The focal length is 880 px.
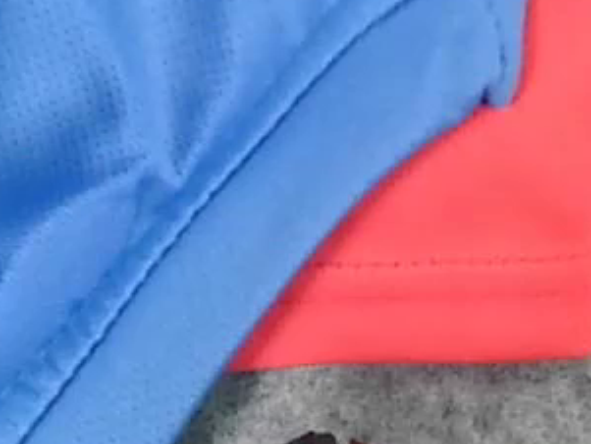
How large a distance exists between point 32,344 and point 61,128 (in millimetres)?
32

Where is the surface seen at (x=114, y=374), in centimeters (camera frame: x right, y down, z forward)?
(-2.6, 2.2, 12.8)

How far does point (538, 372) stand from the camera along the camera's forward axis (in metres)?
0.136

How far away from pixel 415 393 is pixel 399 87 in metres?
0.048

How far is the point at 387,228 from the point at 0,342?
0.060 metres

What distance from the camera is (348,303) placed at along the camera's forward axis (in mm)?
130

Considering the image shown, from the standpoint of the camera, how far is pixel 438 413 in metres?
0.137

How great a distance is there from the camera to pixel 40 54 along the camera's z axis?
13.2cm

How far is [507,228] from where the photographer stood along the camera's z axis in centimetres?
12.6

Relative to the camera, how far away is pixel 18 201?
5.35 inches

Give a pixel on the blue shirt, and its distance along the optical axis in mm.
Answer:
(48,140), 134 mm

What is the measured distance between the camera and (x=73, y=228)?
0.136 metres

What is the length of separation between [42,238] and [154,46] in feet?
0.107

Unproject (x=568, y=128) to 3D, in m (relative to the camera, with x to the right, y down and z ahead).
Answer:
(0.039, -0.013, 0.124)

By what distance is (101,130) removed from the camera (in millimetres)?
135
